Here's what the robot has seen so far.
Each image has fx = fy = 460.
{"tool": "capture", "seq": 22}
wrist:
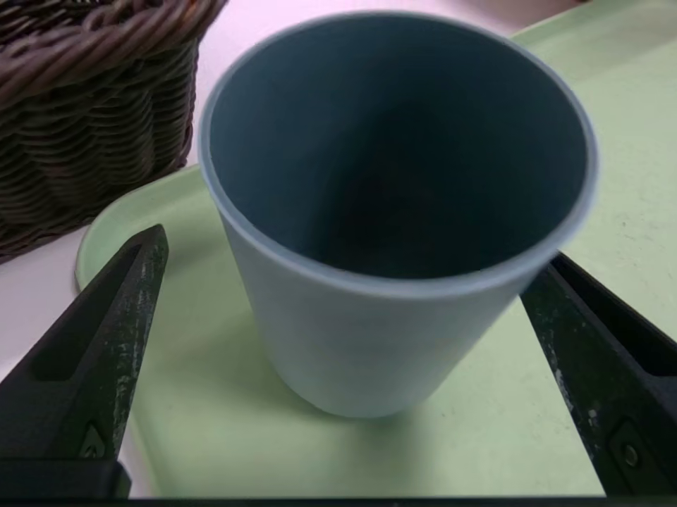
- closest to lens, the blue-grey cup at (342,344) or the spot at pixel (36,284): the blue-grey cup at (342,344)
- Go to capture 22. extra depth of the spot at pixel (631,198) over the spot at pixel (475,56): 11 cm
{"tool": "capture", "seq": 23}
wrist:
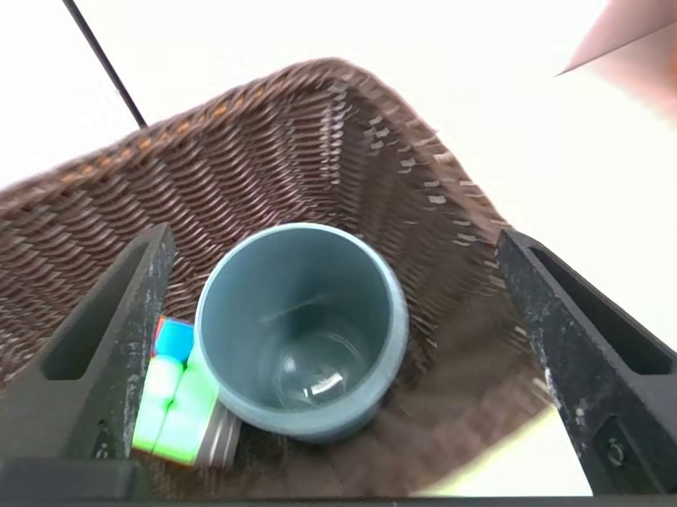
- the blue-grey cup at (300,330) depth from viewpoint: 25 cm
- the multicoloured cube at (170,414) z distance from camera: 19 cm
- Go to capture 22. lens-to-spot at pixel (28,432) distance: 6 cm
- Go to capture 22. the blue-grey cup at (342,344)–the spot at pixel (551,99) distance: 6 cm
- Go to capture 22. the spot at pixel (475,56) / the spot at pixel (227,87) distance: 5 cm
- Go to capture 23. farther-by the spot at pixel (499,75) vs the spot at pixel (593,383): 26 cm
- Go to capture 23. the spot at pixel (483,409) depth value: 16 cm
